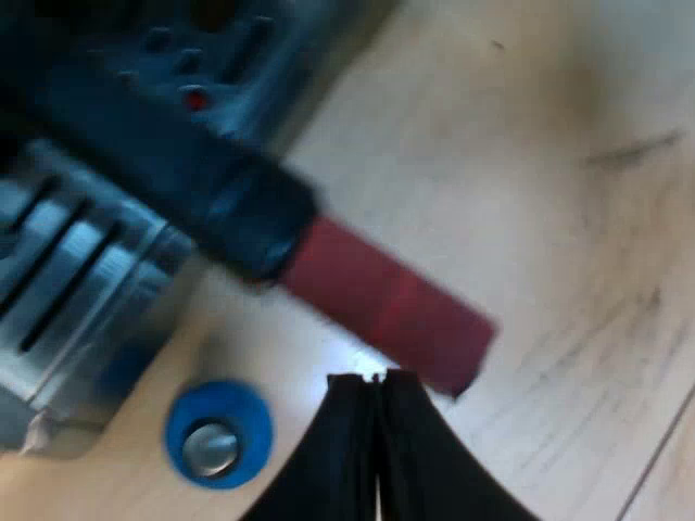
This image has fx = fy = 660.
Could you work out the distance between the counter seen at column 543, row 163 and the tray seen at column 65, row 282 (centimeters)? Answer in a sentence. In the real scene, the counter seen at column 543, row 163 and the tray seen at column 65, row 282 are separated by 24.7 cm, point to point.
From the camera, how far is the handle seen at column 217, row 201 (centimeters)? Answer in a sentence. In camera coordinates, the handle seen at column 217, row 201 has a depth of 13.3 cm.
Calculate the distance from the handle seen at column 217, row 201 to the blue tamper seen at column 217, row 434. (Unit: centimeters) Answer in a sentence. As the crow flies, the handle seen at column 217, row 201 to the blue tamper seen at column 217, row 434 is 14.3 cm.
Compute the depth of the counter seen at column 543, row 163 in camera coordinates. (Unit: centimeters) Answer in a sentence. The distance between the lens and the counter seen at column 543, row 163 is 36.1 cm.
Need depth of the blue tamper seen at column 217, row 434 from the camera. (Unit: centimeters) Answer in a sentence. In this image, the depth of the blue tamper seen at column 217, row 434 is roughly 25.2 cm.
